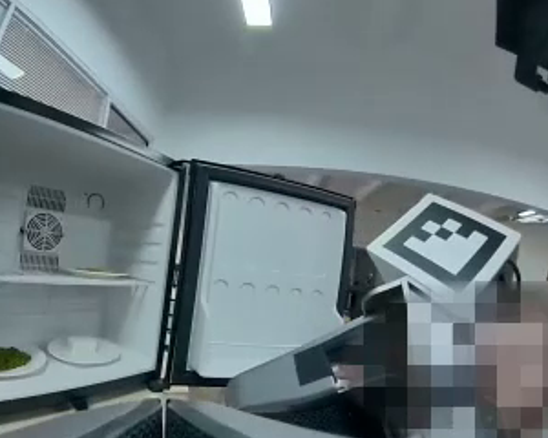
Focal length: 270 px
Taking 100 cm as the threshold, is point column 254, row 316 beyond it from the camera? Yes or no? no
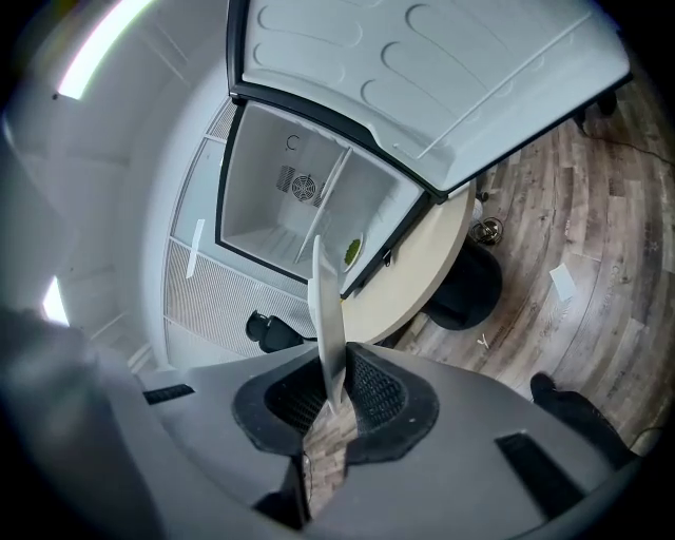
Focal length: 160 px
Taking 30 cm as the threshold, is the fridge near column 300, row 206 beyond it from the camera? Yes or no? yes
